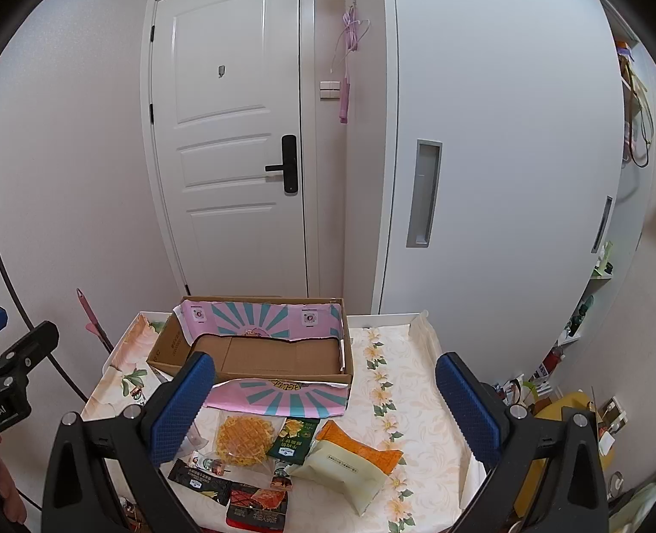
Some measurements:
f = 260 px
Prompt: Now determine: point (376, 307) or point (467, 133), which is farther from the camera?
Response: Point (376, 307).

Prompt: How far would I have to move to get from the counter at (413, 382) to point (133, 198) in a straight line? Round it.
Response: 133 centimeters.

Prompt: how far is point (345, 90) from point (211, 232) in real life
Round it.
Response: 98 centimeters.

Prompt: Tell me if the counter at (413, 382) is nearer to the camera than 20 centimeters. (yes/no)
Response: No.

